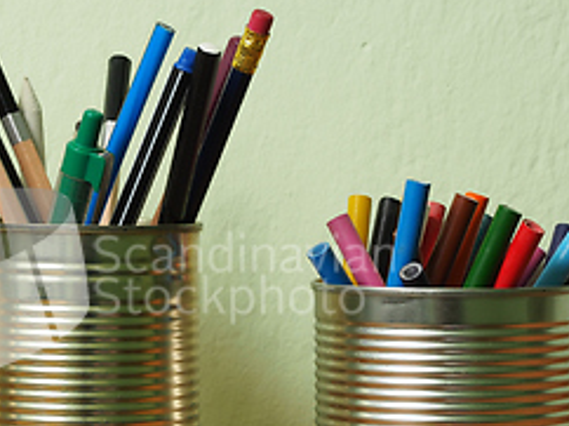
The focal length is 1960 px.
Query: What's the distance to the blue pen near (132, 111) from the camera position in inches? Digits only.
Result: 25.9
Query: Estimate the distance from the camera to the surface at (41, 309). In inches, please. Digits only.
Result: 25.1
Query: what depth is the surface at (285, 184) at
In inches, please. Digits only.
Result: 29.3
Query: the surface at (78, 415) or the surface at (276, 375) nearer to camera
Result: surface at (78, 415)
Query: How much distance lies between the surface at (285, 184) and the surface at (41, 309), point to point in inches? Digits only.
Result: 5.7
